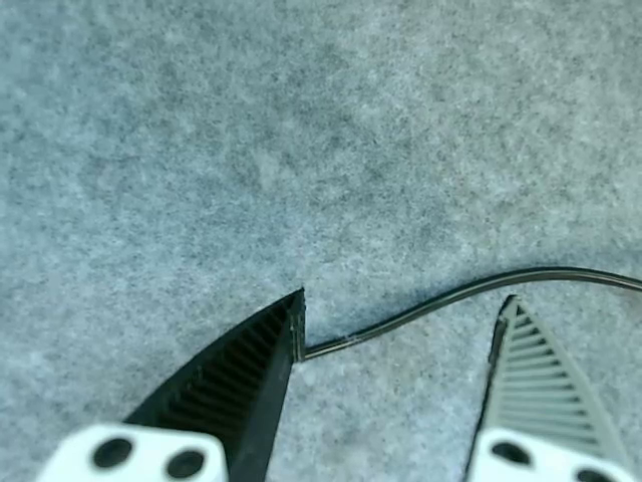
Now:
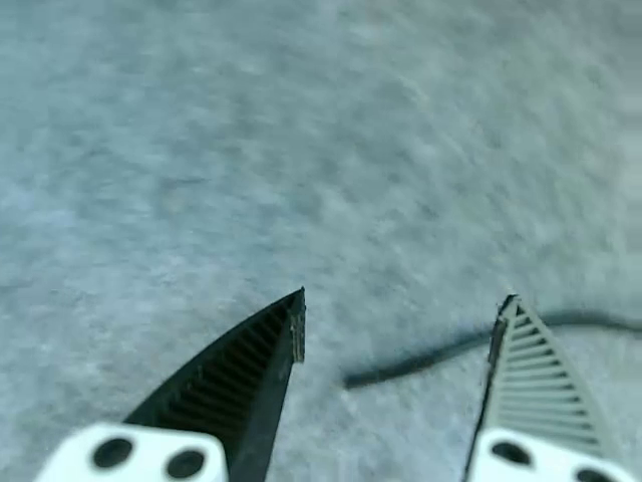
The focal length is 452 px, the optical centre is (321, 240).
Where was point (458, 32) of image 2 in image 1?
out of view
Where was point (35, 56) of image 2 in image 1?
out of view
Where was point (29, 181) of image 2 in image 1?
out of view
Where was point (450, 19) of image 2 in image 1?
out of view
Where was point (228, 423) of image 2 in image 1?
on the gripper
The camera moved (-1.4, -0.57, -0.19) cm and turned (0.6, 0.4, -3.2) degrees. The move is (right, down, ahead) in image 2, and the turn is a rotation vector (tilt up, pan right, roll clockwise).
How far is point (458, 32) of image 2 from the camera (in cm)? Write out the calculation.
Match in image 1: out of view, so can't triangulate
Depth by eye ≈ 13.7 cm
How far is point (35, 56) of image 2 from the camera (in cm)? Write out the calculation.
Match in image 1: out of view, so can't triangulate
Depth by eye ≈ 11.8 cm
